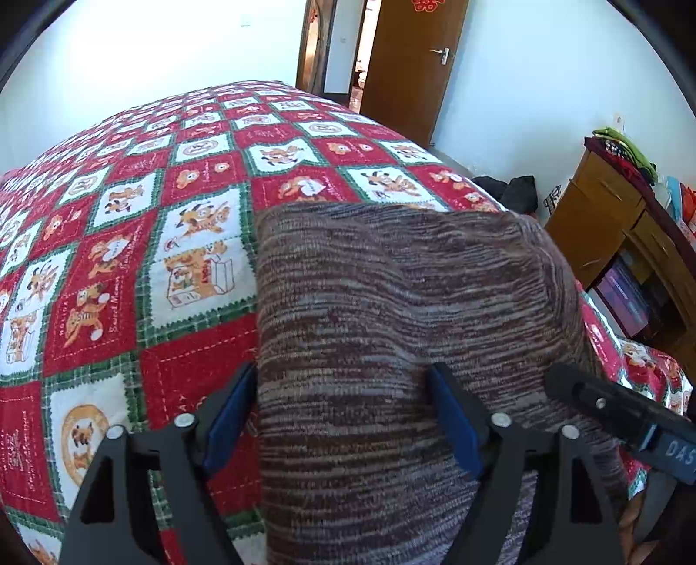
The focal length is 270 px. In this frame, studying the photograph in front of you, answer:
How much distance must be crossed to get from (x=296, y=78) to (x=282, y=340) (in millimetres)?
2311

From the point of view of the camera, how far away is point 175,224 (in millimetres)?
188

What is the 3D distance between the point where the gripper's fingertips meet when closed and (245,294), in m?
0.071

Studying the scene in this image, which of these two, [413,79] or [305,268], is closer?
[305,268]

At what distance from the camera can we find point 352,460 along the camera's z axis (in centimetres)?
7.3

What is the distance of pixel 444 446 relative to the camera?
88mm

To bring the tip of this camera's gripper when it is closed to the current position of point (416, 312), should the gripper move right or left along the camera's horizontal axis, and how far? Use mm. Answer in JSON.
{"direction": "right", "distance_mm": 38}

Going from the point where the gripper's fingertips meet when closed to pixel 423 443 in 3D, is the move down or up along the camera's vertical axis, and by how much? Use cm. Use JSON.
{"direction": "down", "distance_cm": 2.1}

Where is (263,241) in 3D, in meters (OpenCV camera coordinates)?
(-0.039, -0.028, 0.129)

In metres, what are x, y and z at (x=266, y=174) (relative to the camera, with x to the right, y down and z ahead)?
(-0.076, -0.123, 0.242)

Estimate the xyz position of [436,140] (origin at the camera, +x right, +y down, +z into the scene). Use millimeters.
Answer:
(763, -1248, 1765)

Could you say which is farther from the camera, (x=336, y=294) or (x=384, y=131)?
(x=384, y=131)

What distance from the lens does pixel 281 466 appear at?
0.071 metres

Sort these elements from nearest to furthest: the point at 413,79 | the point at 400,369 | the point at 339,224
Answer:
the point at 400,369, the point at 339,224, the point at 413,79

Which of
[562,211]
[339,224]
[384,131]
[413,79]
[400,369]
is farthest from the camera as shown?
[413,79]

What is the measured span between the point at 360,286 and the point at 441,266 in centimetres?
6.1

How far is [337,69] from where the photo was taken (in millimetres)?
2756

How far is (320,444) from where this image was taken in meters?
0.074

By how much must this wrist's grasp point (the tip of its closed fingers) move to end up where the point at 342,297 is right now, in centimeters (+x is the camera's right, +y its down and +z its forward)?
(0.1, -3.4, -2.5)

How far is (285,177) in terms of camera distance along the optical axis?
0.239m

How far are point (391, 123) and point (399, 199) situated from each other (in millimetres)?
2273

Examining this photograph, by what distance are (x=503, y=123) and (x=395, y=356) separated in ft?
6.236

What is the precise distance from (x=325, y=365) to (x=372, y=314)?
3.0cm

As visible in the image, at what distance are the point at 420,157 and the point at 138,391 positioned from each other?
0.406 m

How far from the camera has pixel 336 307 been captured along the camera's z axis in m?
0.102

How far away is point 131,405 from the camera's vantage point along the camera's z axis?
98 mm

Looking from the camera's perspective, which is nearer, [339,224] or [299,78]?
[339,224]
